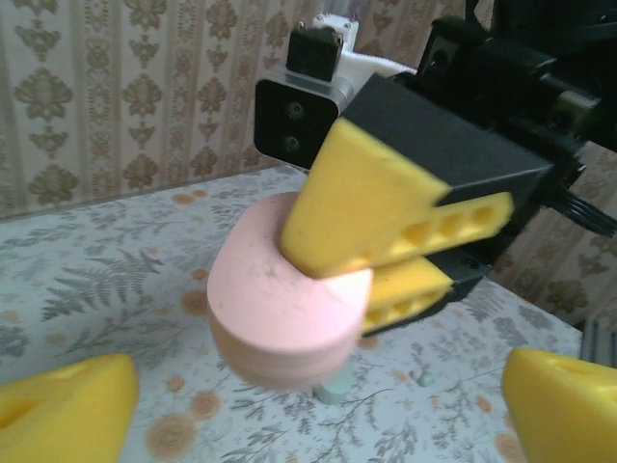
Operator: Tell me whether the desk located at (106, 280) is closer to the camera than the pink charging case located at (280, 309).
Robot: Nope
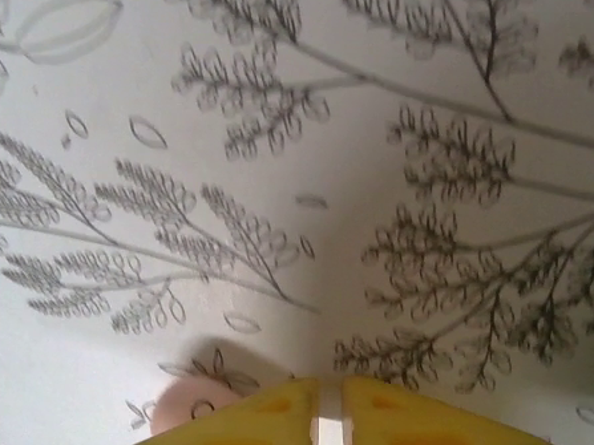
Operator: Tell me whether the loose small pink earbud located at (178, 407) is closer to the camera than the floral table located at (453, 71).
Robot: Nope
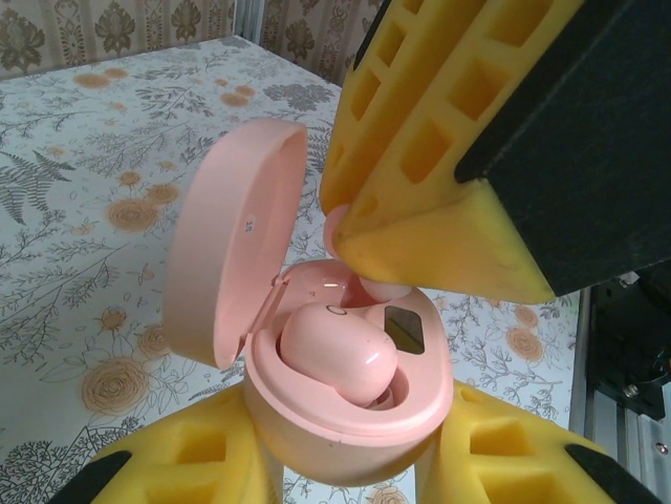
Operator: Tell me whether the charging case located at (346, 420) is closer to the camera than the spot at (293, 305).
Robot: Yep
